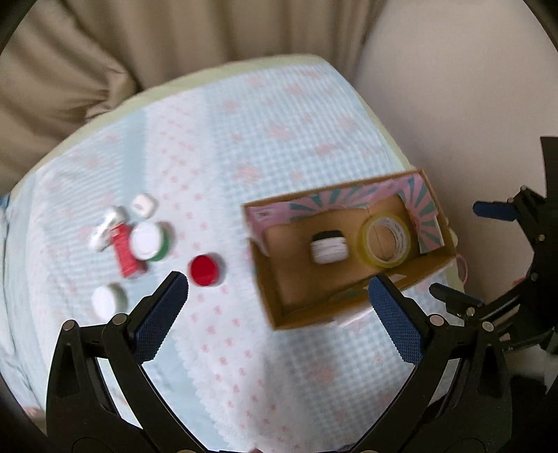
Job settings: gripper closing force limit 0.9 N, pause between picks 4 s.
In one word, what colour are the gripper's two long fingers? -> Black
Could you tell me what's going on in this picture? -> A black gripper hovers over a patterned tabletop with an open box holding a couple of items and several small objects scattered to its left.
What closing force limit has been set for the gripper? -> The gripper's closing force limit is 0.9 N.
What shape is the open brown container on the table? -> It is rectangular.
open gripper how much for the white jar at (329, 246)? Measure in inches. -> 2.2 in
